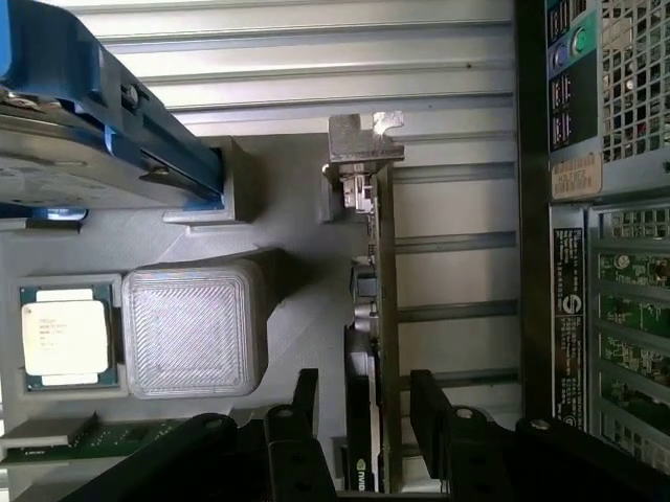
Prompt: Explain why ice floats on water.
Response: Ice floats because water expands as it freezes, making ice less dense than liquid water.

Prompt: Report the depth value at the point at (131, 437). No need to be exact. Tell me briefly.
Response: The camera is 212 millimetres from the point at (131, 437).

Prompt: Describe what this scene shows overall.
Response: A black two-fingered gripper reaches in from the bottom of the view, over computer parts set out on a grey fixture. The parts include a square chip, a thin upright card and a blue and metal piece, with a ridged metallic surface behind them. The perforated metal back of a computer case, with ports and slots, is along the right side.

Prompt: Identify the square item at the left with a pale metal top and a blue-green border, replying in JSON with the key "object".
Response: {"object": "CPU chip"}

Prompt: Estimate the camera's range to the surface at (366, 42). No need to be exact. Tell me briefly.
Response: Depth: 227 millimetres.

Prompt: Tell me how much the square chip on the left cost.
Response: The photo doesn't show what the chip cost, so I can't tell.

